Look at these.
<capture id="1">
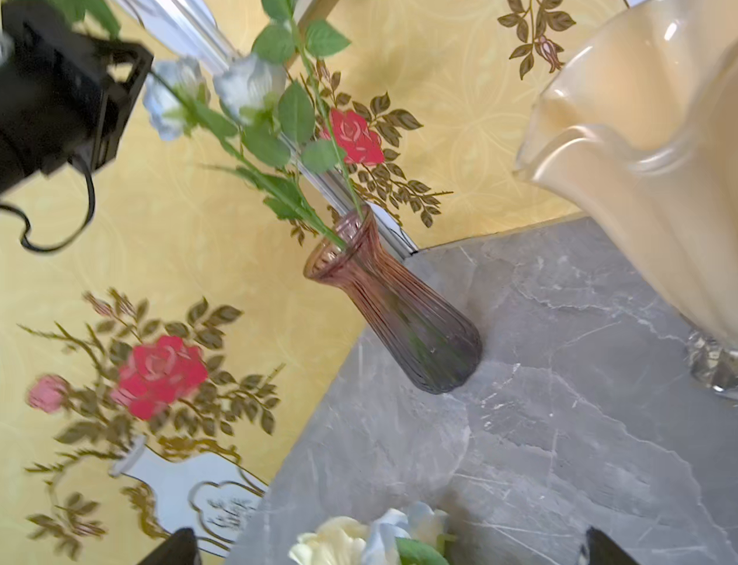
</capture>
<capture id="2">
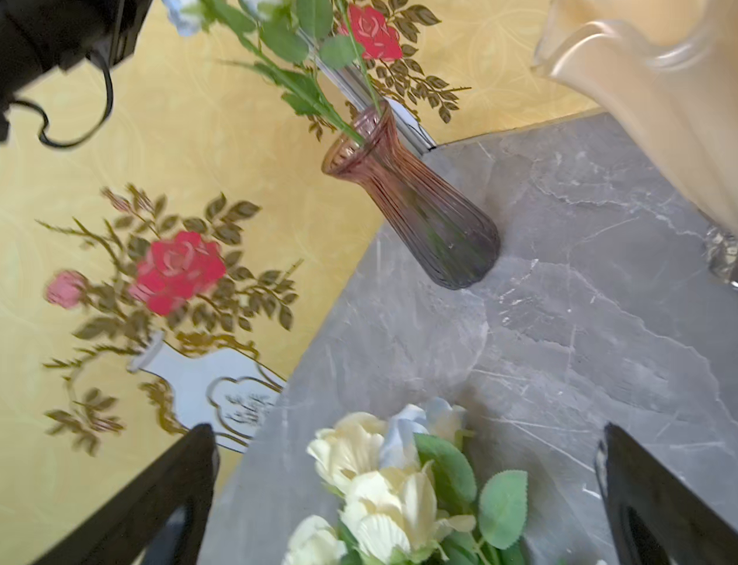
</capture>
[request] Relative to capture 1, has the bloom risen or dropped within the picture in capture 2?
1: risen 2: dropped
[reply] 1: risen
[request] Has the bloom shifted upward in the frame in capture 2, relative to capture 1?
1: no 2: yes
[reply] 2: yes
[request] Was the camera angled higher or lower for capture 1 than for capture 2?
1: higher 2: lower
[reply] 1: higher
